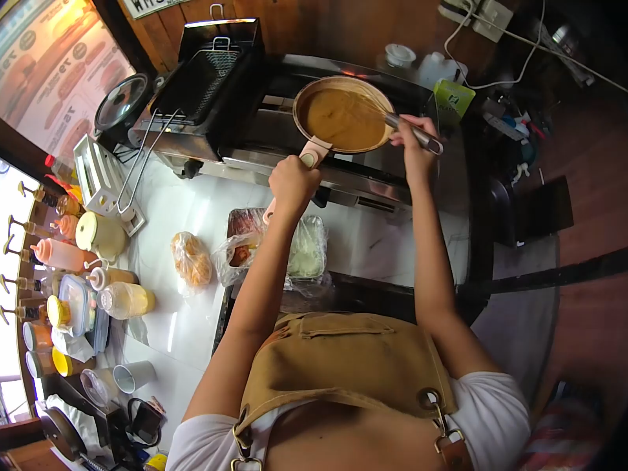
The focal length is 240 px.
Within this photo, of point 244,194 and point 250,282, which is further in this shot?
point 244,194

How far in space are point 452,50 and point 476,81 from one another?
0.365 feet

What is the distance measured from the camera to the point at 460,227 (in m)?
0.586

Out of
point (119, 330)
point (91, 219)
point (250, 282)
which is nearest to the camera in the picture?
point (250, 282)

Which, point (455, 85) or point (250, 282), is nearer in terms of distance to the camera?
point (250, 282)

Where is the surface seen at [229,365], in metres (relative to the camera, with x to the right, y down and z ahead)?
(-0.098, 0.156, 0.246)

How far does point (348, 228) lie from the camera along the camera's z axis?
57.9 centimetres

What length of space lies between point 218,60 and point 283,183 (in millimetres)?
412

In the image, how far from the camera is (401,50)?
17.84 inches

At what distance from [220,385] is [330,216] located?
45.0 centimetres

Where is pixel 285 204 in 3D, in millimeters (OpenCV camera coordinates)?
(-42, -46, 353)

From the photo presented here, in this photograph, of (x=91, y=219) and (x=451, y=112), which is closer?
(x=91, y=219)

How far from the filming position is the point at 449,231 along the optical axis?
585 millimetres

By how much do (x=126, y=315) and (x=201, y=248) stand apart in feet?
0.821

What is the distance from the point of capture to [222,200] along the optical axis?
1.925 ft

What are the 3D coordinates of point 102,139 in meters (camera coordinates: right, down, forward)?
(-0.736, -0.342, 0.554)

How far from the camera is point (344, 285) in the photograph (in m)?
0.554

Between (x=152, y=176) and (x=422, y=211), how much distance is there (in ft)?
2.381

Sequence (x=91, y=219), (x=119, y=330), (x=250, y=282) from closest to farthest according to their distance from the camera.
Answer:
1. (x=250, y=282)
2. (x=91, y=219)
3. (x=119, y=330)

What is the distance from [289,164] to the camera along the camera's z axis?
374 millimetres

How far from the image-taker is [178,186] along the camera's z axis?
1.951 ft

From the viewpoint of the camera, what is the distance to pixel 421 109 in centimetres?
50.4

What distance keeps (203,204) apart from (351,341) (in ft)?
1.669
